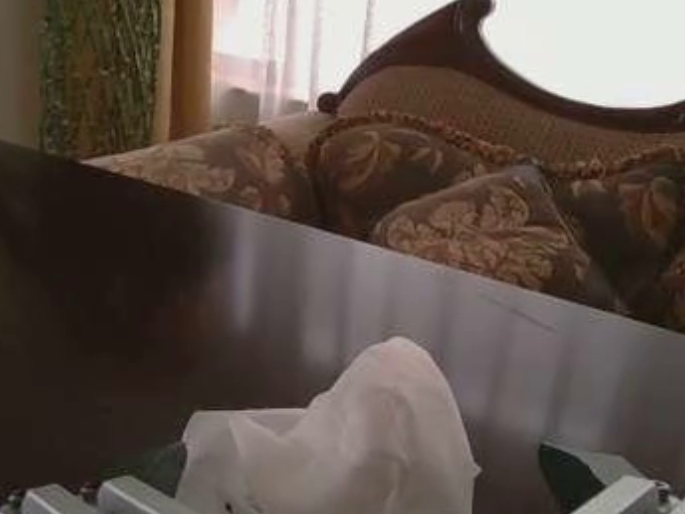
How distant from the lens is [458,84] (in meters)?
1.608

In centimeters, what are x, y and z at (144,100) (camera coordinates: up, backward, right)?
(40.8, -204.1, -51.8)

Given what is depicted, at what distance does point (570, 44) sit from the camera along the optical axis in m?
2.067

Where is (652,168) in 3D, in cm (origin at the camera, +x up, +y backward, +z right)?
(14.7, -131.3, 51.6)

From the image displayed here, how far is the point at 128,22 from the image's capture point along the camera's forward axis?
1.939m

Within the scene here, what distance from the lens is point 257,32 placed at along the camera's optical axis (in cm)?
257.0

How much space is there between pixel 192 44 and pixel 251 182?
4.413ft

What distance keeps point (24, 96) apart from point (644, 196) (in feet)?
7.159

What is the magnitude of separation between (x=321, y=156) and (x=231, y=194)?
0.252 meters

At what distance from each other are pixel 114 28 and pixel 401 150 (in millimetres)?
921

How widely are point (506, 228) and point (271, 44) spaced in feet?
5.009

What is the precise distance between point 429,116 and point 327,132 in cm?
21.7

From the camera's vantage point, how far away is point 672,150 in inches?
51.91

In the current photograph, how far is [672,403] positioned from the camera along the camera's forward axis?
1.017ft

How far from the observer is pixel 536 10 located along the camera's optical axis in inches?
82.05

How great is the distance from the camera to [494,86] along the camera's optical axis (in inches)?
62.60

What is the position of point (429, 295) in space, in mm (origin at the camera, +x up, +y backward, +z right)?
(-19, -386, 43)

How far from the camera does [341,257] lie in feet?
1.381
